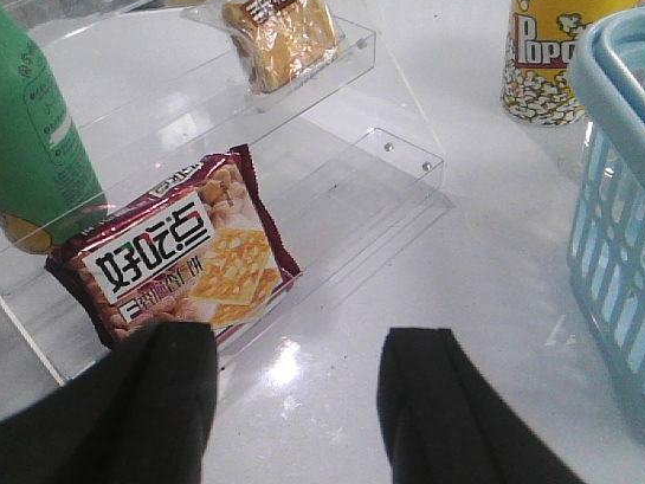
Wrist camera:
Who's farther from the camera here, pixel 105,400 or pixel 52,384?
pixel 52,384

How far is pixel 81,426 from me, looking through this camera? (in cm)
7.6 cm

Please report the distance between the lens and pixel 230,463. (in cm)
36.9 cm

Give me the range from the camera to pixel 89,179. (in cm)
35.8 cm

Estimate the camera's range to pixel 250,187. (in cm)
39.2 cm

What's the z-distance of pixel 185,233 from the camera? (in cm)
36.4 cm

